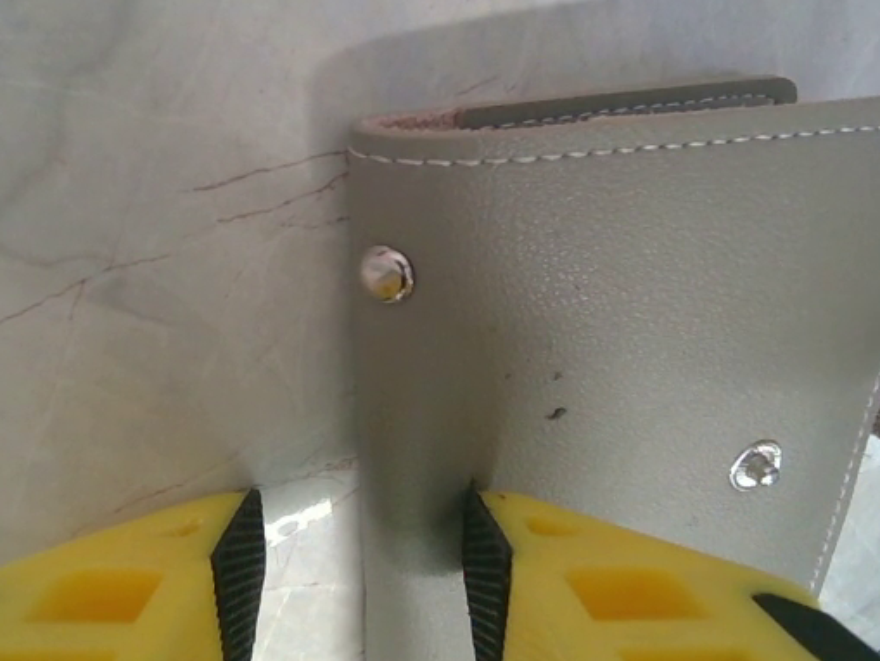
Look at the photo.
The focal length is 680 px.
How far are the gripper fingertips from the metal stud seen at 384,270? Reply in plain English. The metal stud seen at 384,270 sits 0.039m from the gripper's fingertips.
